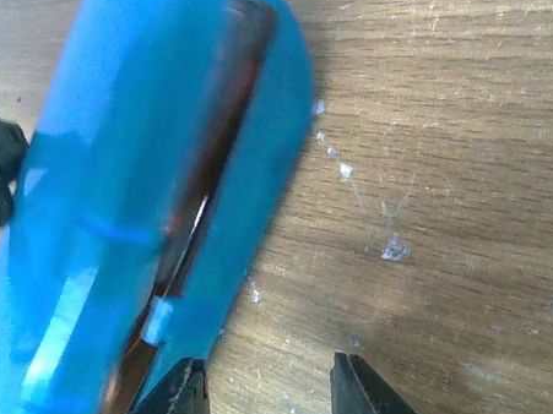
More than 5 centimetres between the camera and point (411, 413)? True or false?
true
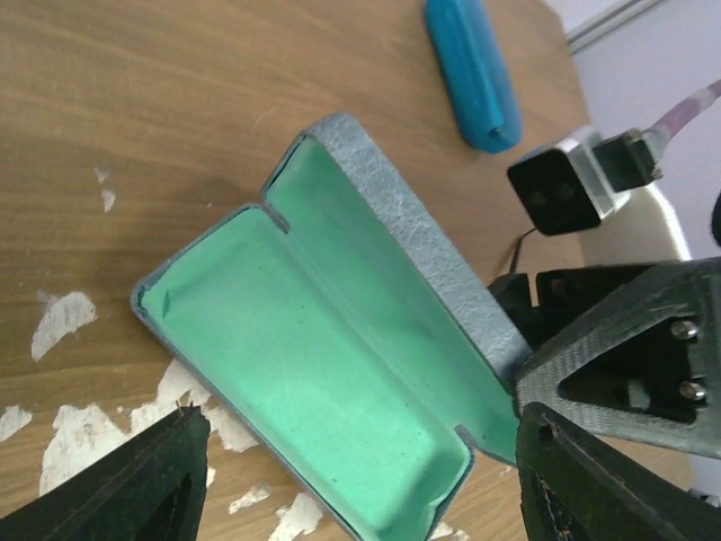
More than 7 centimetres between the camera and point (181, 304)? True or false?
true
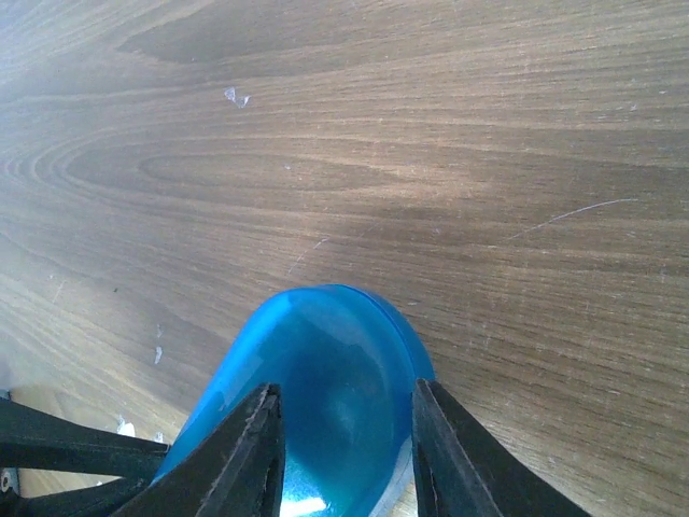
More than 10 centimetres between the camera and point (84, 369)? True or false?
true
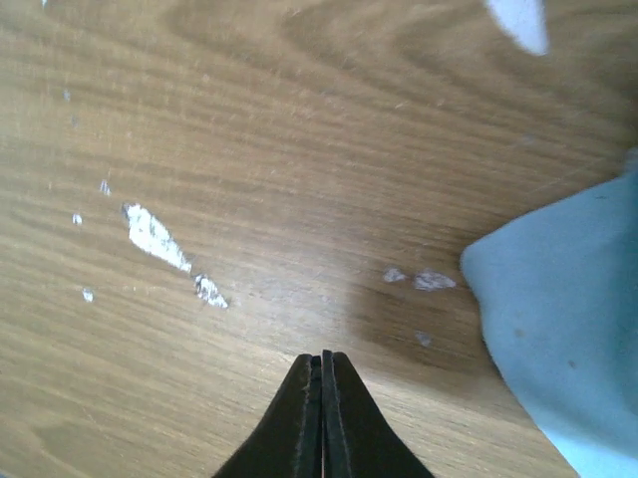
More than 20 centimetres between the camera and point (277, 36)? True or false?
false
